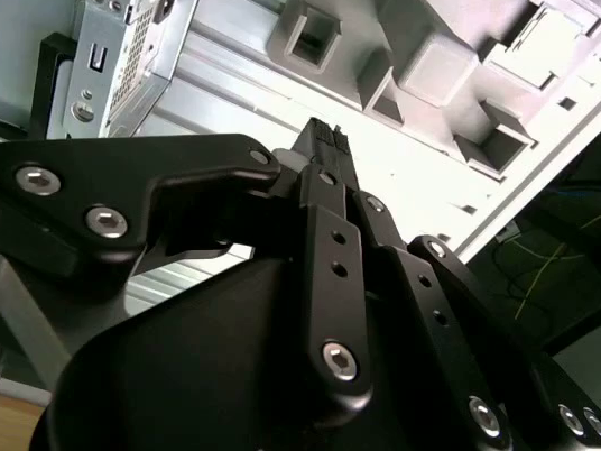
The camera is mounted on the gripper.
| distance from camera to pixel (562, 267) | 156.6 centimeters. |
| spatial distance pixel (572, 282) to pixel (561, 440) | 178.6 centimeters. |
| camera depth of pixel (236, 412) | 6.2 centimeters. |
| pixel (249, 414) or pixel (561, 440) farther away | Pixel (561, 440). |
